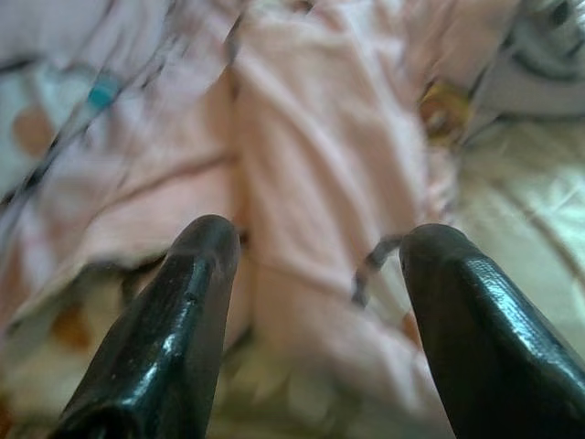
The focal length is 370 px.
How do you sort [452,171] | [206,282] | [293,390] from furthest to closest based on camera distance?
[452,171] → [293,390] → [206,282]

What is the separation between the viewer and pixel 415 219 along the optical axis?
0.768ft

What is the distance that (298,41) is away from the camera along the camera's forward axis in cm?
25.7

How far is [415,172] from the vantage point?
0.788ft

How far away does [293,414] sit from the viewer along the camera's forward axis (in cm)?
24.4

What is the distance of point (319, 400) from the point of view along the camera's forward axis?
0.23m

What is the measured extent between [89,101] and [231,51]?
0.400 ft

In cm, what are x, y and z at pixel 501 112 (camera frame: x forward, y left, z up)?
(35.5, -20.5, 10.3)

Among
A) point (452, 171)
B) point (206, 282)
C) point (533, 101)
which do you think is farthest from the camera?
point (533, 101)

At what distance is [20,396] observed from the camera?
0.19 meters

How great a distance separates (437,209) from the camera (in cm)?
24.7

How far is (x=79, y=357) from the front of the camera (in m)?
0.20

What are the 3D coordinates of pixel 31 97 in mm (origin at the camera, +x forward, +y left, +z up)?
(260, 185, 86)

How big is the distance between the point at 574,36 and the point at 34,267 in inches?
17.41

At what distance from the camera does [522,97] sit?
346 millimetres

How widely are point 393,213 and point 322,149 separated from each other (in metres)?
0.06

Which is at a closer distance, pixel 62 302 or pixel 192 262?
pixel 192 262

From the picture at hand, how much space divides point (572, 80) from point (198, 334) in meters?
0.41

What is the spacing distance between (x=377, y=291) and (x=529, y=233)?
0.15m

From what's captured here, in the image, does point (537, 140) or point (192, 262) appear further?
point (537, 140)

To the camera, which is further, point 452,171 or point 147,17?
point 147,17

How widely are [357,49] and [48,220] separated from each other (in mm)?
241

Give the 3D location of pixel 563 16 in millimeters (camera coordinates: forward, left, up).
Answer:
(295, -221, 164)
